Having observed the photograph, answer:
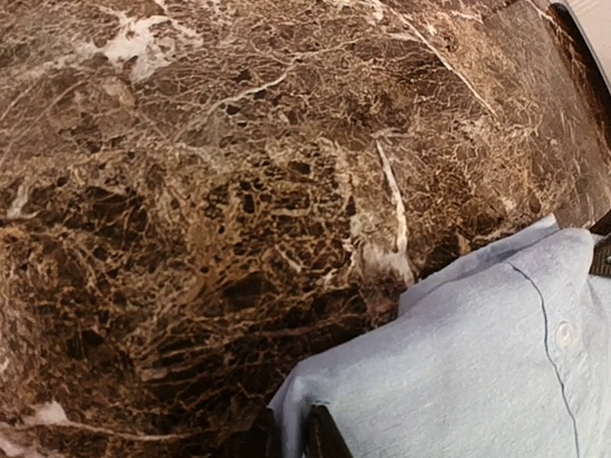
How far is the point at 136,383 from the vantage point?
0.087 metres

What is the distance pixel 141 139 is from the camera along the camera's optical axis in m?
0.100

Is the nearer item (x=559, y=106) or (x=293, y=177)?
(x=293, y=177)

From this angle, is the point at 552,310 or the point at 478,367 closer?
the point at 478,367

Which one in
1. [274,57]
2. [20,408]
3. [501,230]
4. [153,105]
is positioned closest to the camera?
[20,408]

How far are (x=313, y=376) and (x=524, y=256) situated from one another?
0.349ft

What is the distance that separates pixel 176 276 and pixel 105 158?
0.038 meters

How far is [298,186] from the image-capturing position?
0.402 feet

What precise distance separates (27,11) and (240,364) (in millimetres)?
131

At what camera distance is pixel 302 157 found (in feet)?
0.413

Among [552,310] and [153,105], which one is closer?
[153,105]

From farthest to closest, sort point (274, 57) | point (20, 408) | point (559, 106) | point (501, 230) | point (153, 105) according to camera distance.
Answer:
point (559, 106) → point (501, 230) → point (274, 57) → point (153, 105) → point (20, 408)

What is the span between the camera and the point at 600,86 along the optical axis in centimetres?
40.0

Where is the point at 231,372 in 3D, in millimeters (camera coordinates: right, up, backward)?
(-20, -40, -100)

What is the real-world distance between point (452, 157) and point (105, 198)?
145 mm

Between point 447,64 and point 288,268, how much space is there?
14.9 cm

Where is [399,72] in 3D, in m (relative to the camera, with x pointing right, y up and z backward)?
(0.044, 0.071, -0.162)

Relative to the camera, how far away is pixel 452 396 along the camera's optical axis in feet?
0.334

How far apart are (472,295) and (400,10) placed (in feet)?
0.495

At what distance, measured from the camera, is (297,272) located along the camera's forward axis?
11.6 centimetres

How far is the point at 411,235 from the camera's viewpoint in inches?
5.64

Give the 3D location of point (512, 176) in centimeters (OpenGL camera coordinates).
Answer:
(11.7, 2.9, -19.4)

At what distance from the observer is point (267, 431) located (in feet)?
0.257
